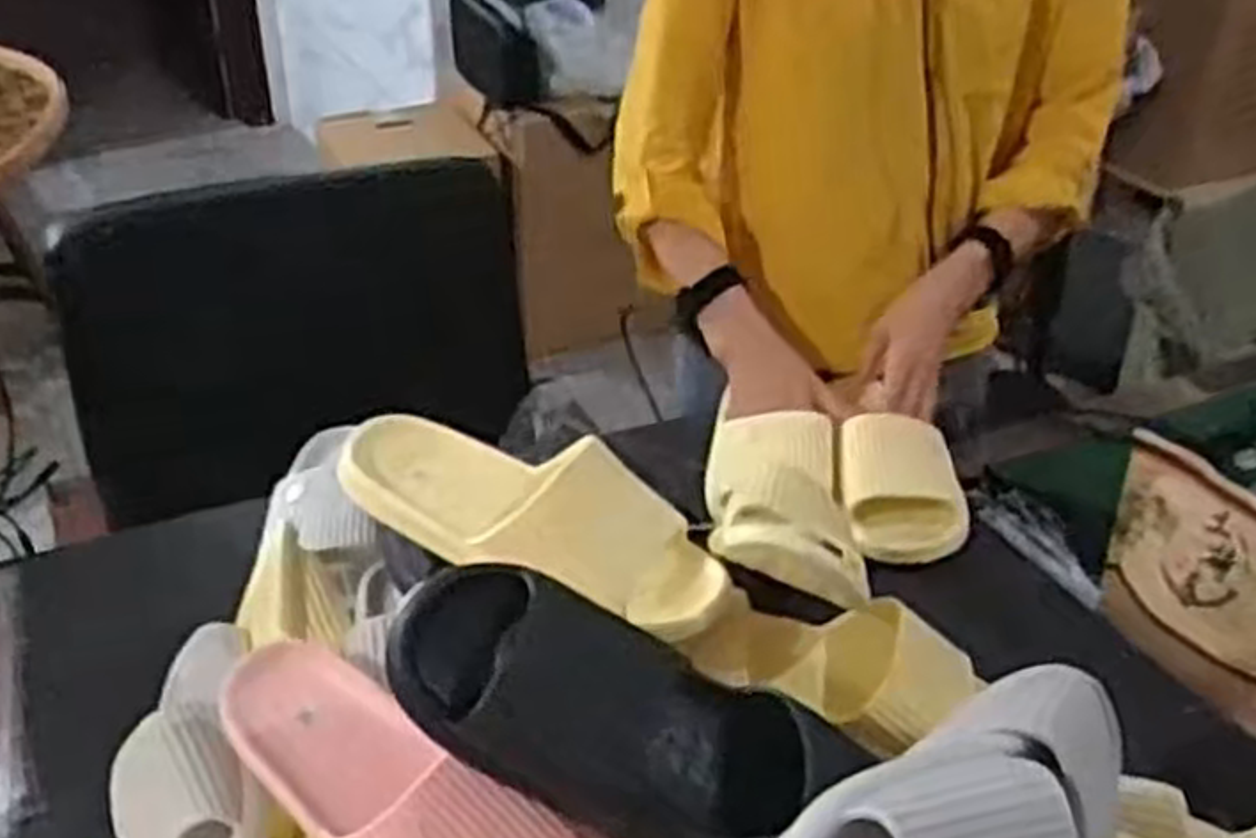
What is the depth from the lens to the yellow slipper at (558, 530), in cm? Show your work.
Edges: (340, 450), (731, 589)
True size across the line of sight ≈ 26.6 cm
Size in pixels = √((731 - 340)² + (589 - 450)²) = 415 px
Focal length ≈ 1260 px
Depth = focal length × true size / size in pixels = 1260 × 26.6 / 415 = 80.8 cm
